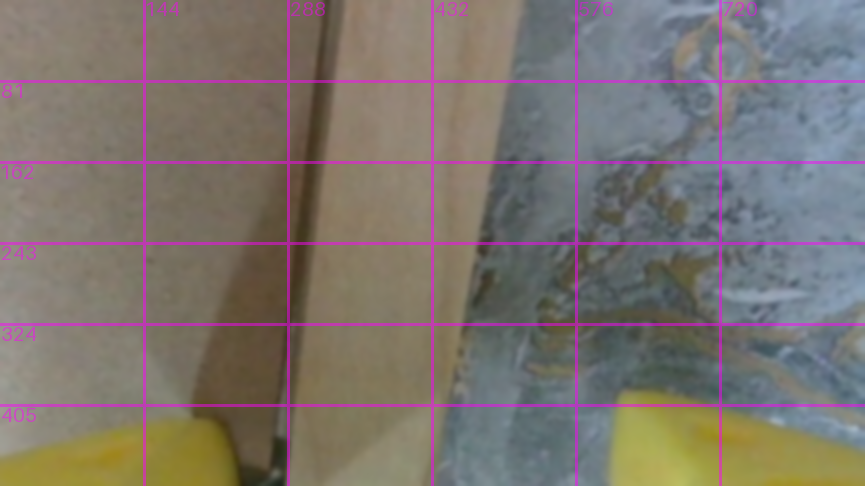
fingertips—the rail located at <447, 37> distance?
Distance from the claw tips to the rail located at <447, 37> is estimated at 4.8 cm.
